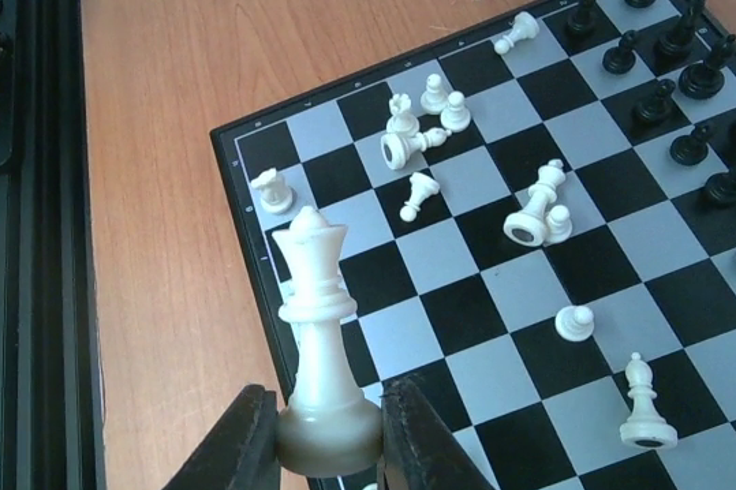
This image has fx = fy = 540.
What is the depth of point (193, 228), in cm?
32.0
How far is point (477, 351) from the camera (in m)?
0.24
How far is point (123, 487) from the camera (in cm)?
27.0
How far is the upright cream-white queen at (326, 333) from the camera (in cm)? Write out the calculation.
Actual size: about 4.0 cm
Edges: (324, 217), (330, 476)
Size in pixels = sqrt((330 - 324)^2 + (476 - 217)^2) = 259 px
Depth = focal length * actual size / size in pixels = 540 * 4.0 / 259 = 8.3 cm
